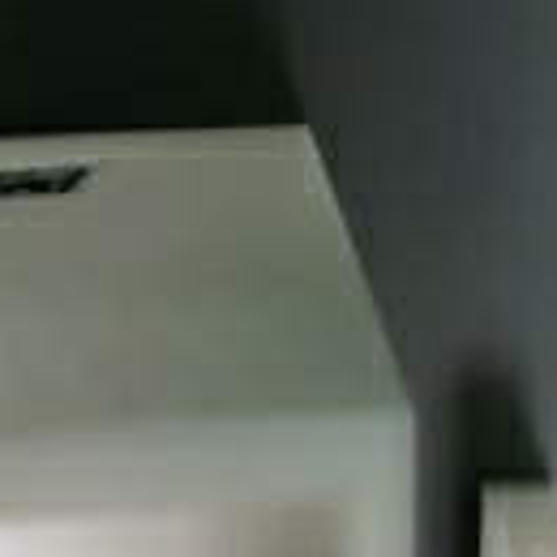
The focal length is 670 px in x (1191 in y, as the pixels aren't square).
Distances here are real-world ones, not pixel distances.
Pixel column 507, row 473 and pixel column 452, row 293 are 3.4 centimetres apart.
From where the picture was taken, pixel column 10, row 79 is about 16.9 centimetres away.
The camera's distance to pixel column 507, row 473 comes out to 18.6 centimetres.
The vector from pixel column 10, row 79 to pixel column 473, row 297 has a length of 12.1 centimetres.
The z-distance from the camera to pixel column 447, row 344 is 18.1 centimetres.
Relative to the camera, pixel column 460, row 70 sits at a depth of 17.3 centimetres.
In camera coordinates, pixel column 113, row 53 has a depth of 16.9 centimetres.
The estimated depth of pixel column 452, row 293 from the camera is 17.9 centimetres.
